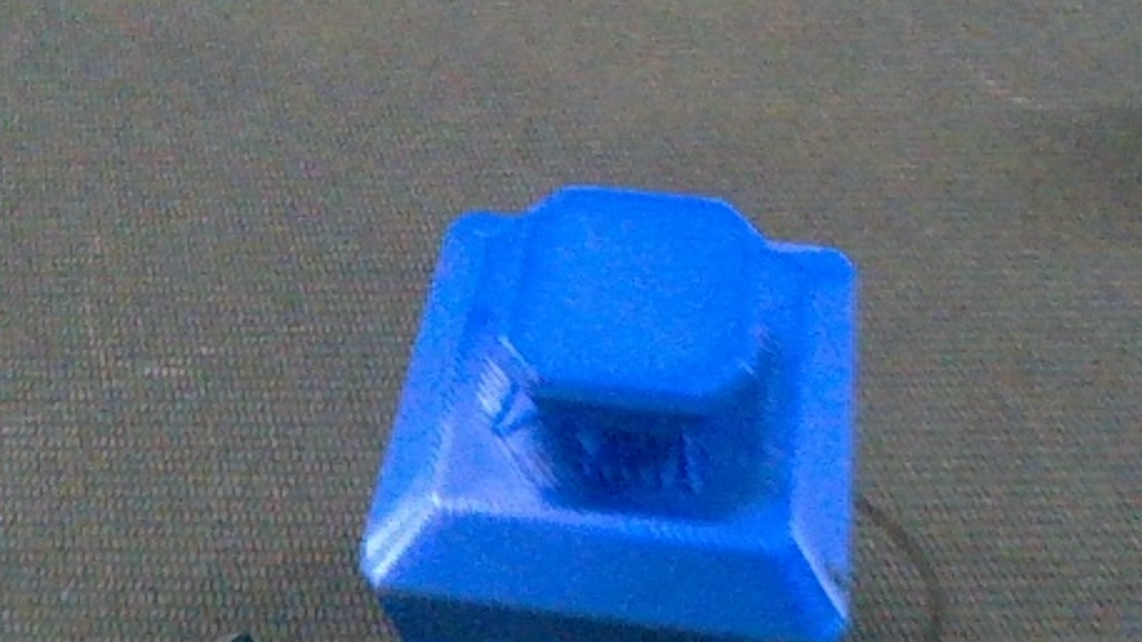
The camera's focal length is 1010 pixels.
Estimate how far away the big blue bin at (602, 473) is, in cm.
10.0
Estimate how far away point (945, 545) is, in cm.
17.5
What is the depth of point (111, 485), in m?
0.182
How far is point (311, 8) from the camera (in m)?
0.247
